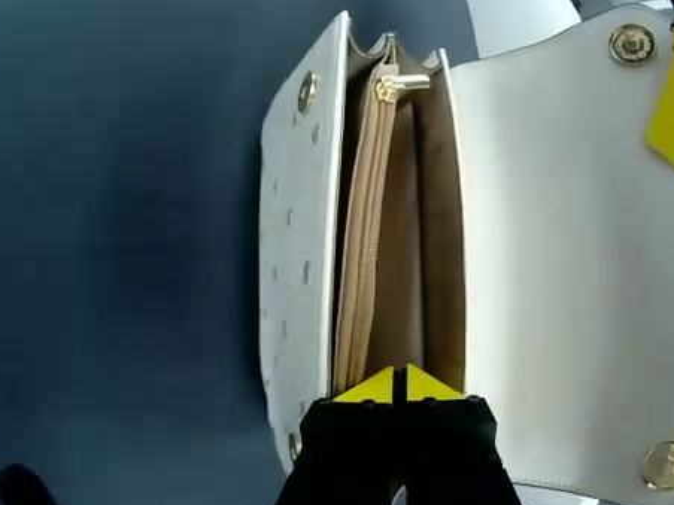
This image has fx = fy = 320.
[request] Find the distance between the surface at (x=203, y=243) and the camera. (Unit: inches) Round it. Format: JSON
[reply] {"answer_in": 7}
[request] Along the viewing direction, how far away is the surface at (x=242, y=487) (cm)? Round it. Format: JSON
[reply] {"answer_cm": 17}
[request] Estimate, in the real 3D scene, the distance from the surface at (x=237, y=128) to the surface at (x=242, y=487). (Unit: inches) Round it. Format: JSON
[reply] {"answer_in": 10}
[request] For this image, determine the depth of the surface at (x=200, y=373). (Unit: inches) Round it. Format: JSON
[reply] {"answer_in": 7}
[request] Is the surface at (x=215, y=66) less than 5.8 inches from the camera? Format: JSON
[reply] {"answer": false}
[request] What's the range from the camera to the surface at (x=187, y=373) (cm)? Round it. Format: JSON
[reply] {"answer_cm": 17}
